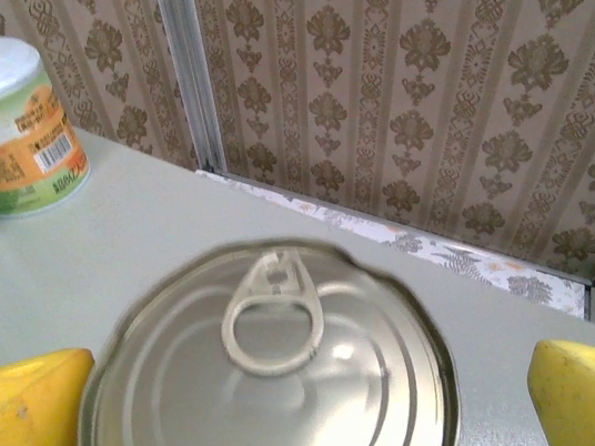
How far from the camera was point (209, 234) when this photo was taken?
264 mm

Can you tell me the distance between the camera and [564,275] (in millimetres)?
694

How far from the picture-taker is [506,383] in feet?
0.628

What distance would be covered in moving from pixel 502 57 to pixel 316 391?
1.872ft

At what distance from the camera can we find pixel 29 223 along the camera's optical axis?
276mm

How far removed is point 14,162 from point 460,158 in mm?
582

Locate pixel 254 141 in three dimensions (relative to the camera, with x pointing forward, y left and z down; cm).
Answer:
(83.9, 8.3, -15.9)

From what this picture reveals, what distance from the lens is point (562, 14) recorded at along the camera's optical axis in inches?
18.72

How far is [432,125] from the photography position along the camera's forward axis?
642mm

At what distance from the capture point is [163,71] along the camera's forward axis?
72.8 centimetres

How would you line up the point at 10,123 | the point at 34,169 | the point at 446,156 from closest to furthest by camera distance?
the point at 10,123, the point at 34,169, the point at 446,156

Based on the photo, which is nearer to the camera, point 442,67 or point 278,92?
point 442,67

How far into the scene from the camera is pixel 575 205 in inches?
24.50

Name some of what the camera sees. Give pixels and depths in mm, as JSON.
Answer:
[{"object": "can", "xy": [279, 363], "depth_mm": 87}]

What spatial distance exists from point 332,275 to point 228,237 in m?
0.165

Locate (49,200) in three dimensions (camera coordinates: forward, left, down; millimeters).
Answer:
(282, 162, -15)

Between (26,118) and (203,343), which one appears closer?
(203,343)

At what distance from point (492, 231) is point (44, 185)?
663mm
